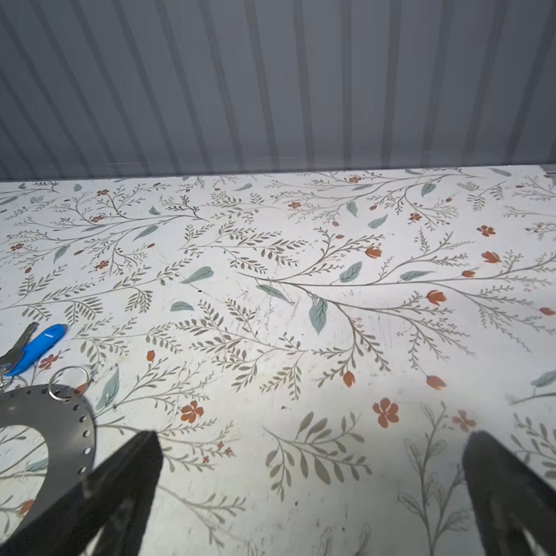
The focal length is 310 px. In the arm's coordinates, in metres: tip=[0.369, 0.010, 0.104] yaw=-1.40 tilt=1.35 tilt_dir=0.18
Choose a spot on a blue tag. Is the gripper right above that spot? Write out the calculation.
Blue tag: pixel (39, 349)
Going straight down, the gripper lands at: (322, 537)
Gap right in the picture ≈ -0.229 m
Gap up in the picture ≈ 0.122 m
Picture right, in the arm's axes = (cos(yaw), sin(yaw)) = (cos(-1.40), sin(-1.40)) = (0.170, -0.985)
Picture up, in the arm's axes = (-sin(yaw), cos(yaw)) = (0.985, 0.170)
Move = gap right × picture right + gap up × picture up = -0.229 × (0.170, -0.985) + 0.122 × (0.985, 0.170) = (0.081, 0.246) m
Goal = tip + move = (0.369, 0.010) + (0.081, 0.246) = (0.450, 0.256) m
Length of the move = √(0.081² + 0.246²) = 0.259 m
Lined up (within 0.02 m)? 0.259 ≥ 0.02, so no
